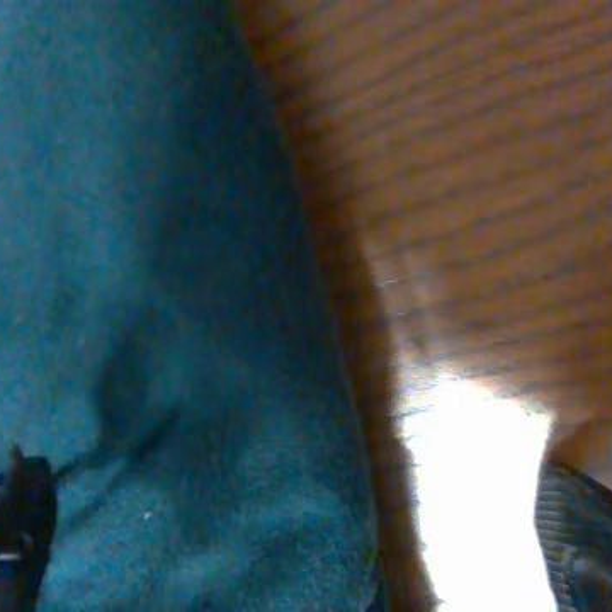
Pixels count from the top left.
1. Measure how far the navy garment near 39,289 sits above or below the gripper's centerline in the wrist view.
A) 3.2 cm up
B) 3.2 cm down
A
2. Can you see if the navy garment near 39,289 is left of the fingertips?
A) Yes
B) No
A
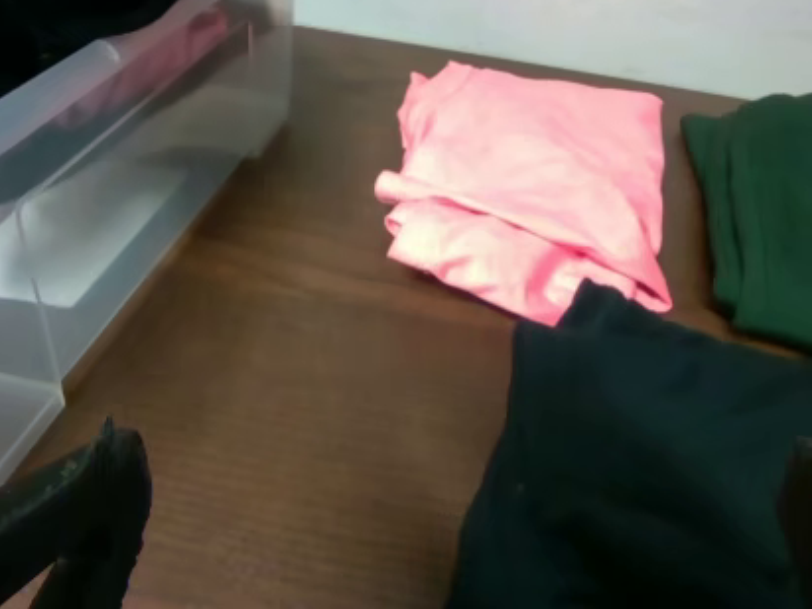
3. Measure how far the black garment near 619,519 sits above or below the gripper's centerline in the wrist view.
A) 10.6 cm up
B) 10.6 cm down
B
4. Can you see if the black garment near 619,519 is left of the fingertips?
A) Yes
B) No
B
